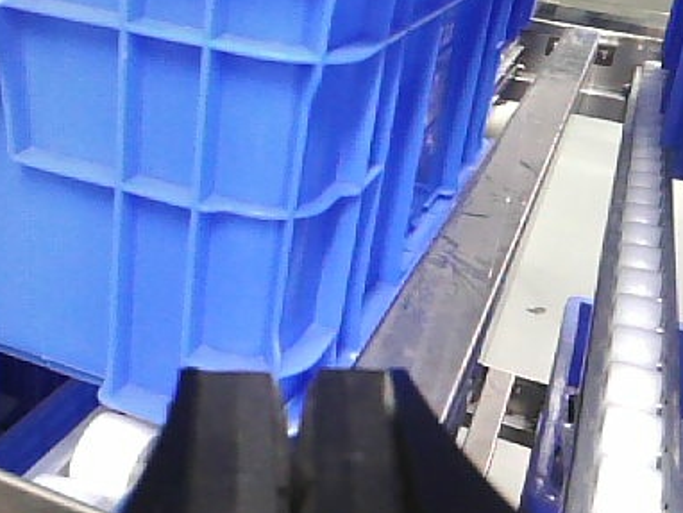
what depth is the roller track @ [633, 331] at
Tell me briefly. Answer: It's about 43.8 cm away.
The large blue bin @ [115, 63] is how far from the camera? Tell me briefly. Answer: Its depth is about 25.0 cm.
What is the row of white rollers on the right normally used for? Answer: It is normally used to let containers or goods roll along smoothly with little friction.
Could you check if the spot at [186, 408] is closer to the camera than 14 cm? Answer yes or no. Answer: Yes.
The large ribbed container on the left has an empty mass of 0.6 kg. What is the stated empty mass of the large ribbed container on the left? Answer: 0.6 kg
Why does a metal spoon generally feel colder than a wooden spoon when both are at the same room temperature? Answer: Metal conducts heat away from the skin more quickly than wood does.
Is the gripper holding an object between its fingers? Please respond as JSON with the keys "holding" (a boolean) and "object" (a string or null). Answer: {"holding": false, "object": null}
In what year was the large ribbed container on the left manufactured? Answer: The photo does not show the year in which the container was manufactured, so I cannot tell.
